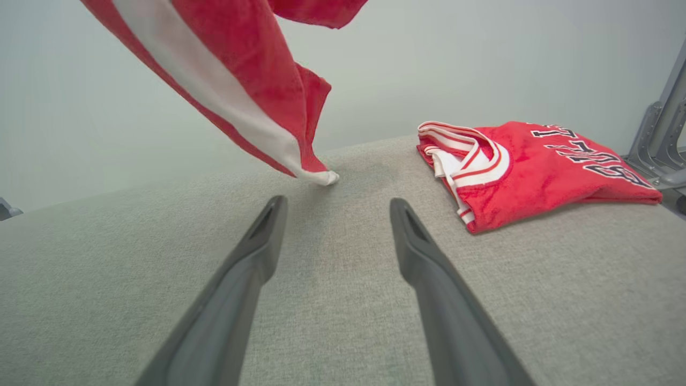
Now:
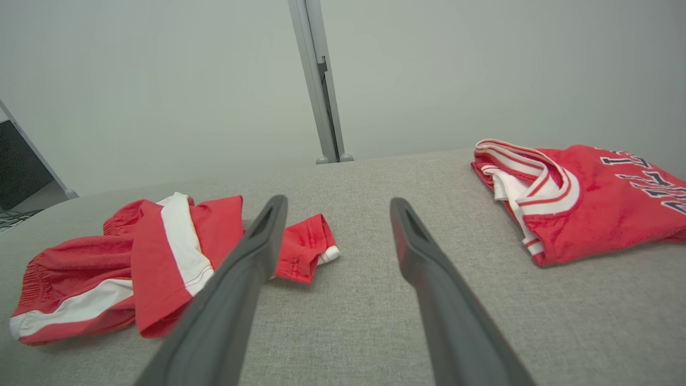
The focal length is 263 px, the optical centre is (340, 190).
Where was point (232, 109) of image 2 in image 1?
[183, 110]
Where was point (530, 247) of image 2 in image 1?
[464, 217]
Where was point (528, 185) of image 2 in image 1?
[461, 160]
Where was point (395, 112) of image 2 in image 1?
[351, 104]
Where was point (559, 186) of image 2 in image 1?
[489, 159]
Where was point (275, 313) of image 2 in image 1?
hidden
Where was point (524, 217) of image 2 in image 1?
[457, 190]
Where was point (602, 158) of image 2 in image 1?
[533, 132]
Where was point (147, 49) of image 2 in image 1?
[85, 51]
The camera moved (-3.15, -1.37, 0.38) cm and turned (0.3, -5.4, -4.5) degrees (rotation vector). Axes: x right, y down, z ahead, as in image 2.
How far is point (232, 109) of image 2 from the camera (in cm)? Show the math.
Match in image 1: (183, 110)
Lens distortion: small
Corrected for the turn = (183, 110) rotated by (-0.3, 5.4, 4.5) degrees = (221, 105)
Parallax in x = 221 - 232 = -11 px
Pixels from centre = 221 - 340 = -119 px
Depth = (focal length * move right - pixels from centre * move ahead) / parallax = (263 * (-3.15) - (-119) * 0.38) / (-11) = (-828.45 - (-45.22)) / (-11) = -783.23 / (-11) = 71.2 cm
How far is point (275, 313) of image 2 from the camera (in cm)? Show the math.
Match in image 1: hidden, so can't triangulate
Estimated depth ~ 21.5 cm
